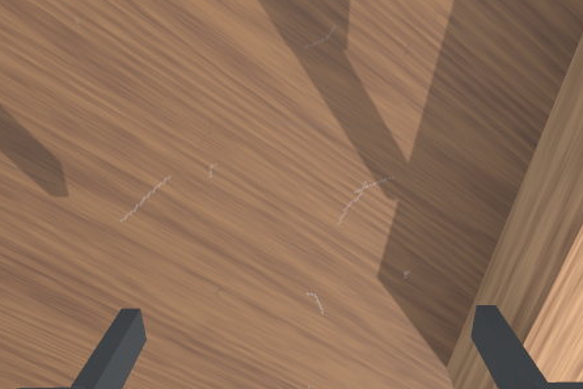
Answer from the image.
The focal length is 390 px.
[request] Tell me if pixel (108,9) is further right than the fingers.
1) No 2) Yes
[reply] 1)
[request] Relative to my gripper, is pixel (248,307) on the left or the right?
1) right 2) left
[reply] 2)
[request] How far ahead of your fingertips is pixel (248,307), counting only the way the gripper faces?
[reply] 2.4 cm
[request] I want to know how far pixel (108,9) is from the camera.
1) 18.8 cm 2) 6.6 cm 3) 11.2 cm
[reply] 3)
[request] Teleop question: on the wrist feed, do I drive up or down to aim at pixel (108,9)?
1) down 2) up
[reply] 2)
